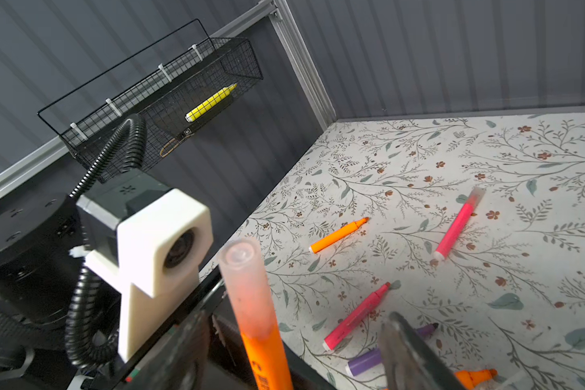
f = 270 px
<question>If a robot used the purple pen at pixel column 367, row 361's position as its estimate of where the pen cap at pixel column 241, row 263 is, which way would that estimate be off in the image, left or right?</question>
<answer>right</answer>
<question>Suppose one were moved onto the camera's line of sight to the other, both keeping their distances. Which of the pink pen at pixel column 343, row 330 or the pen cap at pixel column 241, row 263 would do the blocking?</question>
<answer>the pen cap</answer>
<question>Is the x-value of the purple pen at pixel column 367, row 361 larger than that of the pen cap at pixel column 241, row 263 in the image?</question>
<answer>yes</answer>
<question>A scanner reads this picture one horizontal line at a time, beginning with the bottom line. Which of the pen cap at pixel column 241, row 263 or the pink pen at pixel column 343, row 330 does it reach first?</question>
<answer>the pink pen</answer>
